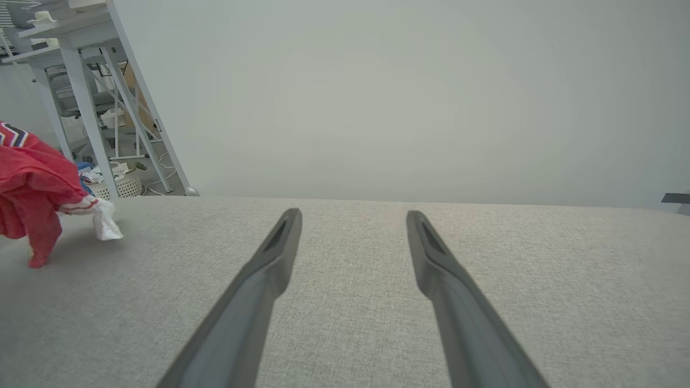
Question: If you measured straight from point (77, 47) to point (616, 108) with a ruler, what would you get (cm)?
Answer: 150.3

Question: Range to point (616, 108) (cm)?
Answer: 42.7

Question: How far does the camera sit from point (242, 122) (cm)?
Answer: 64.5

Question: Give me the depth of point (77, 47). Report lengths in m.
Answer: 0.873

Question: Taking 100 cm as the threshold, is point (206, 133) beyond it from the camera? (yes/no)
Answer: no

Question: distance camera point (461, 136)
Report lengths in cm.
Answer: 51.8

